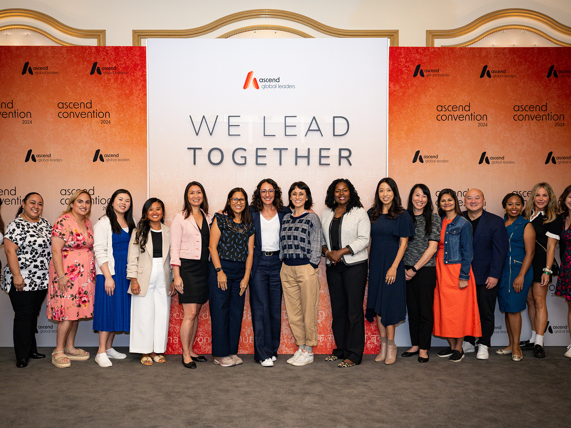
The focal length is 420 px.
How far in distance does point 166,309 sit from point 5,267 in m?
1.69

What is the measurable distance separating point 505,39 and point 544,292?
3100 mm

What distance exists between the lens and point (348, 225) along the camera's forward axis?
4.17 meters

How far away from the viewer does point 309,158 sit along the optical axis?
4809 mm

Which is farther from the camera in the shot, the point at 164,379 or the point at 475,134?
the point at 475,134

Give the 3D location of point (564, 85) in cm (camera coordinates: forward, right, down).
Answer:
(502, 325, -150)

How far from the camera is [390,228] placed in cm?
418

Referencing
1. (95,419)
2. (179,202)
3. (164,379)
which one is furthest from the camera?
(179,202)

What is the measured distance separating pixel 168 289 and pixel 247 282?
2.64 ft

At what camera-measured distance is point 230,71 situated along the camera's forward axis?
478 centimetres

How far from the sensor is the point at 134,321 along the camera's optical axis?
13.6ft

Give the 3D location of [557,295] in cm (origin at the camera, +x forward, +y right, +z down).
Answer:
(452, 286, 86)

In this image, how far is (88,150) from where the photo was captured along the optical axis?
15.8 ft

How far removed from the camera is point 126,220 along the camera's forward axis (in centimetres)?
427

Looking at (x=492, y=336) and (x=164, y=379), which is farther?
(x=492, y=336)

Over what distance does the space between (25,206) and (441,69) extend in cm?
476

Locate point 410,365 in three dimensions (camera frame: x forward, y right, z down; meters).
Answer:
(4.20, 1.23, 1.50)

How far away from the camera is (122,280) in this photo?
4167mm

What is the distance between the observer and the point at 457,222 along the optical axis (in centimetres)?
428

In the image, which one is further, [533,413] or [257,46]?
[257,46]

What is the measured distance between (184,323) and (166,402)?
38.2 inches

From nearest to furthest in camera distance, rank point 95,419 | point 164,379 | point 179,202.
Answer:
1. point 95,419
2. point 164,379
3. point 179,202

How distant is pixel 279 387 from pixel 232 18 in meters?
4.24
